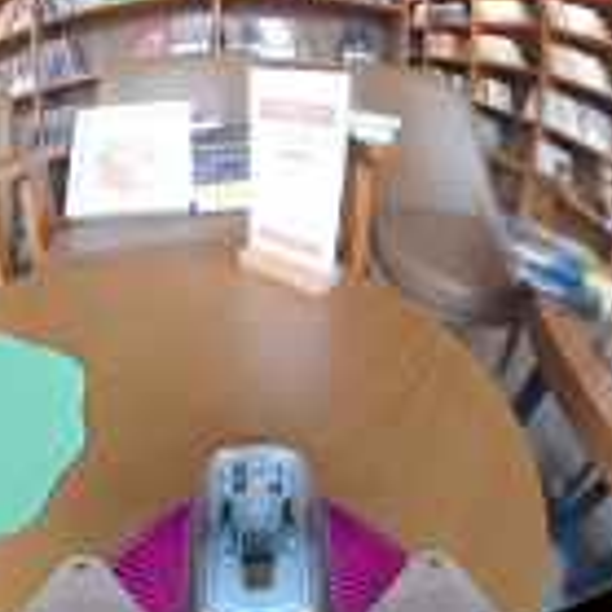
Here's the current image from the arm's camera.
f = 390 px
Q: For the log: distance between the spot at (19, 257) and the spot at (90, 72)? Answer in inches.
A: approximately 54.3in
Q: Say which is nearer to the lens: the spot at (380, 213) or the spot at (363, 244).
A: the spot at (363, 244)
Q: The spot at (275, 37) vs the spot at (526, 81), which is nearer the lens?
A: the spot at (275, 37)
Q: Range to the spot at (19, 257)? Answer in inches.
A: approximately 32.0in
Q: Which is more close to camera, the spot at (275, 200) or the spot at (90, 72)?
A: the spot at (275, 200)
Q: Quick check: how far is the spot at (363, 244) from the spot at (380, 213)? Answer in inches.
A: approximately 7.3in
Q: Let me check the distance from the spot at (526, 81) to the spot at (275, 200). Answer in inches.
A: approximately 110.0in
